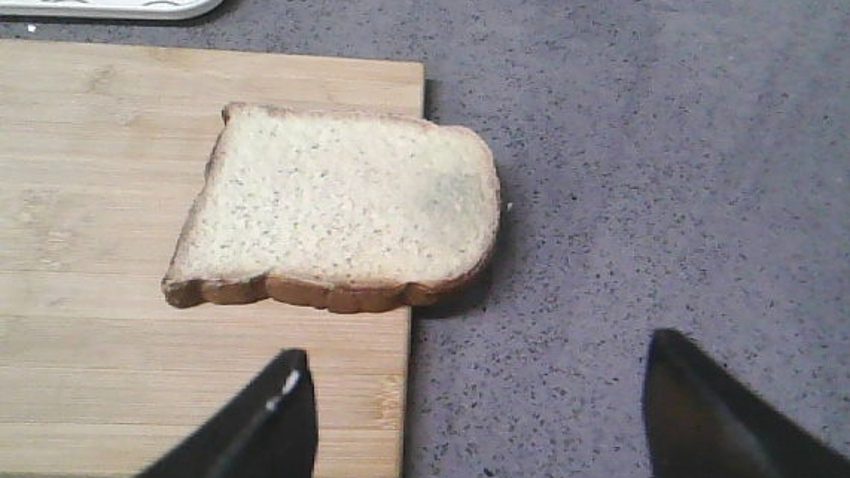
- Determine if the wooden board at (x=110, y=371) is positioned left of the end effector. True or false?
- true
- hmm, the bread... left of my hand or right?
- left
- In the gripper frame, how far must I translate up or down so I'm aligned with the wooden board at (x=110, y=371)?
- 9.8 cm down
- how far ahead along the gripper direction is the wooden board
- approx. 15.1 cm
